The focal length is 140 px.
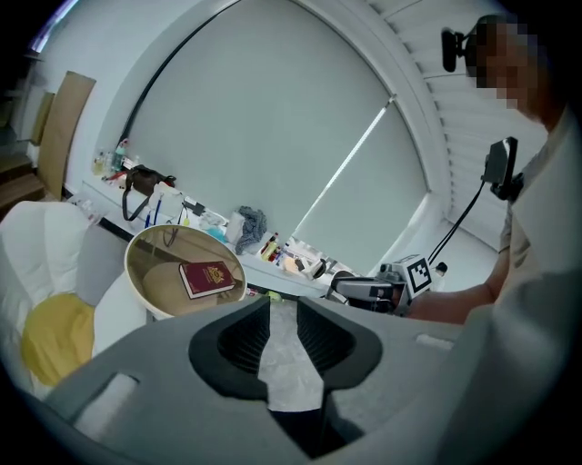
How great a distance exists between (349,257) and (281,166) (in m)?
1.44

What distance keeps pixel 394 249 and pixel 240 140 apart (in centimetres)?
260.1

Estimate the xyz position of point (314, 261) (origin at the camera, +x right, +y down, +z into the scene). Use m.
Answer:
(0.276, 0.357, 1.534)

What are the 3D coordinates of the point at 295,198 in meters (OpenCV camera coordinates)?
(0.044, -0.280, 1.188)

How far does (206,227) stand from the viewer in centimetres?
95.1

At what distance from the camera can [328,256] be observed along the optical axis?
1.63 metres

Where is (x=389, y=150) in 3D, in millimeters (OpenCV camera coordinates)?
(1131, -910, 1226)

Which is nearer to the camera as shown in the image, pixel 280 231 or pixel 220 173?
pixel 220 173

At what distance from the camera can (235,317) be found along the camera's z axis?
7.0cm

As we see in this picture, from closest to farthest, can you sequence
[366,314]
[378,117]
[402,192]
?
[366,314], [378,117], [402,192]

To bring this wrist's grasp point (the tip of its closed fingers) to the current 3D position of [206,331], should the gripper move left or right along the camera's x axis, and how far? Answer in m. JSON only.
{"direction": "left", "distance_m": 0.050}

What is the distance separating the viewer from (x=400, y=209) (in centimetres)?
168.3

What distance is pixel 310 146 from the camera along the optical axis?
102.8 cm

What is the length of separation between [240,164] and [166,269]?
2.915 feet

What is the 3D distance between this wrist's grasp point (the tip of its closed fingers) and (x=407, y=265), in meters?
0.22

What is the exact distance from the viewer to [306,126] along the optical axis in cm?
94.8

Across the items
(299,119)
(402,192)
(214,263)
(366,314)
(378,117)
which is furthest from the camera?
(402,192)

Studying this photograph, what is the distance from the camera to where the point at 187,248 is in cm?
87.9

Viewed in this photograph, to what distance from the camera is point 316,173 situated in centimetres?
113.9

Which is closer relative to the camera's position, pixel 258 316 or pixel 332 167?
pixel 258 316

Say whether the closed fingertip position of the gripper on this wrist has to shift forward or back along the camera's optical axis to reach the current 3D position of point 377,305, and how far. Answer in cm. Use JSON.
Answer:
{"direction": "forward", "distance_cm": 11.0}

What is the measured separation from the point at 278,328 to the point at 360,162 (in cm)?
178.3

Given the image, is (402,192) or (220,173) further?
(402,192)

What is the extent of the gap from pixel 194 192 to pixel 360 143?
155.4 cm

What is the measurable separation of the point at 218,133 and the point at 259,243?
0.92m

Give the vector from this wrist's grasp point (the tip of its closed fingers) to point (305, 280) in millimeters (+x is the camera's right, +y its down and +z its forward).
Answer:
(154, 491, 1316)

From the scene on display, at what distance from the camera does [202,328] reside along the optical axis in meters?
0.06
